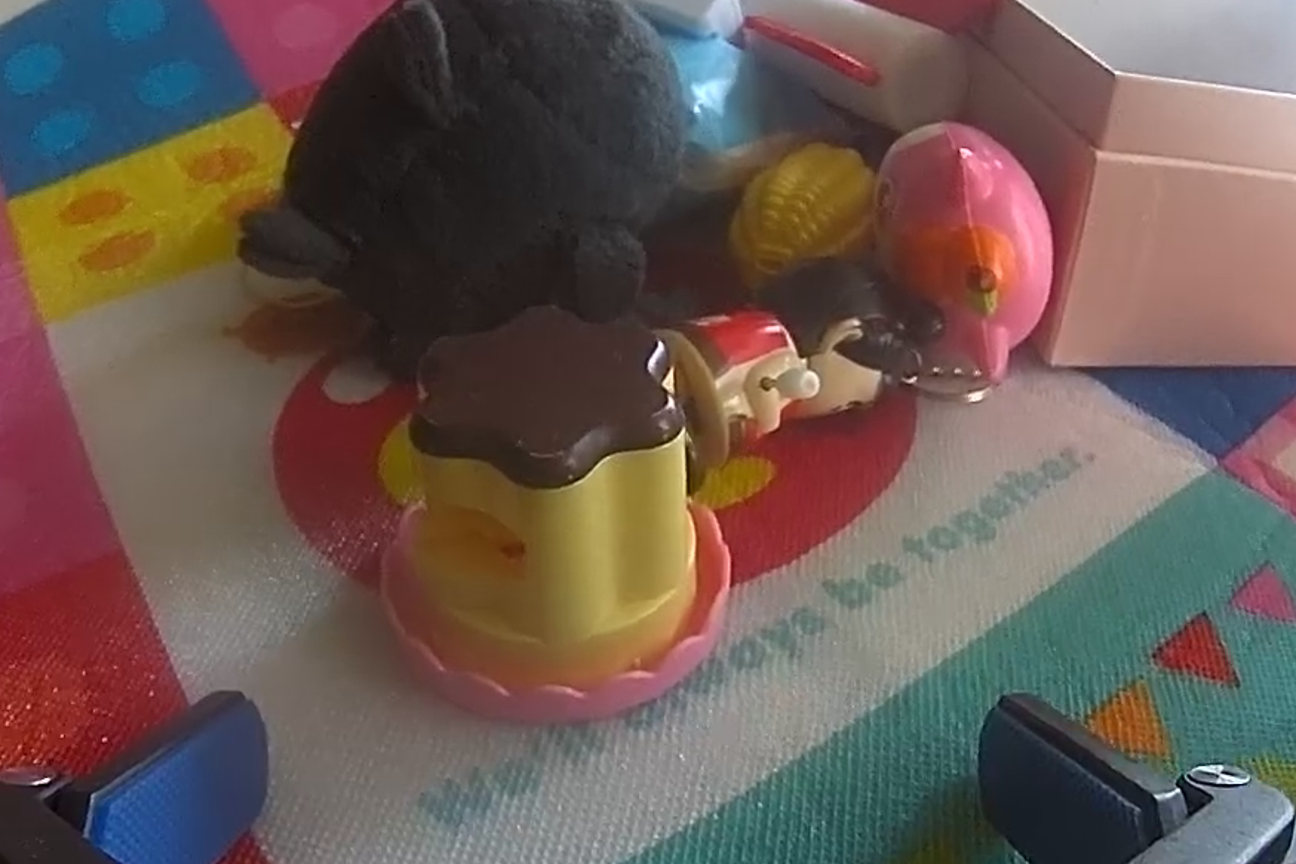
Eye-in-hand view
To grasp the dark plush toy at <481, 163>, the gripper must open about 0.07 meters.
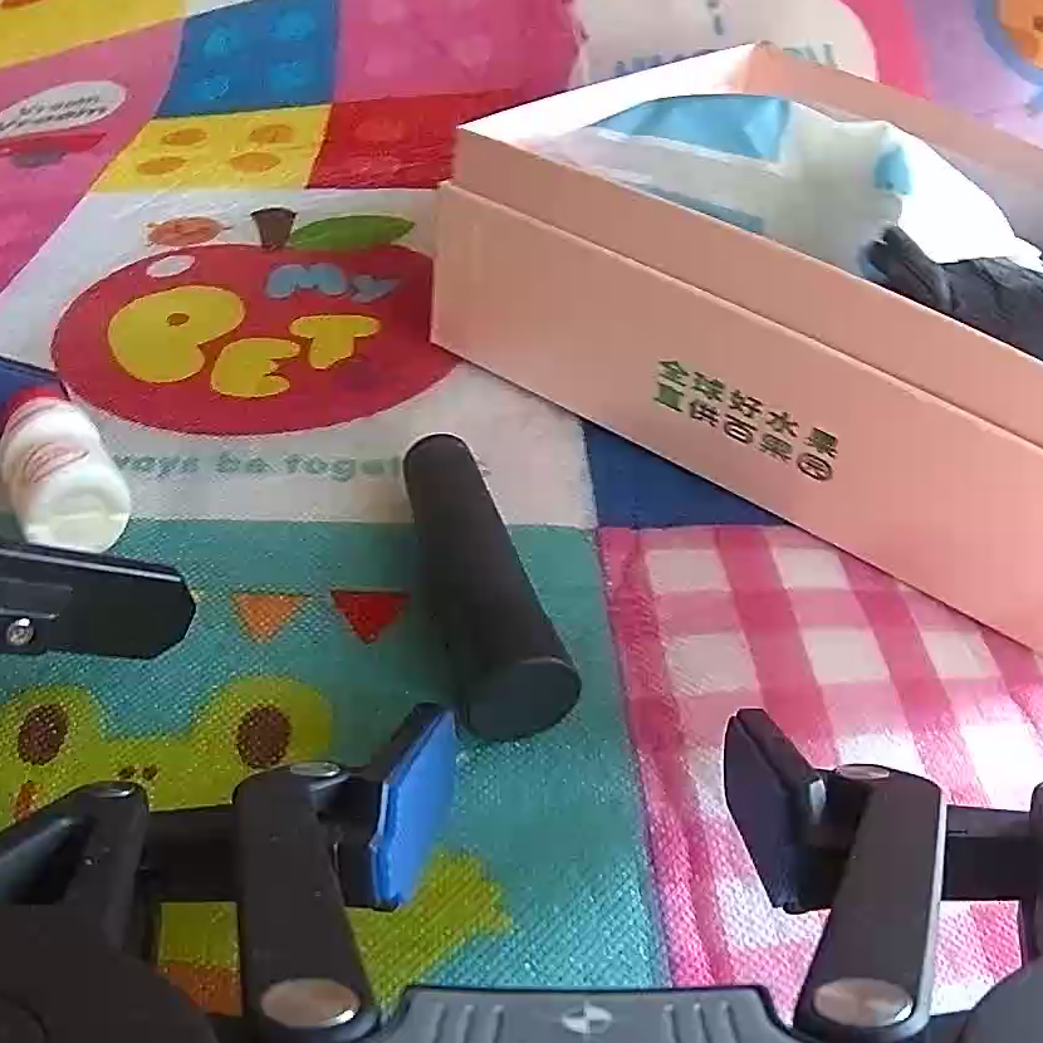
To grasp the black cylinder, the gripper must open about 0.02 meters.
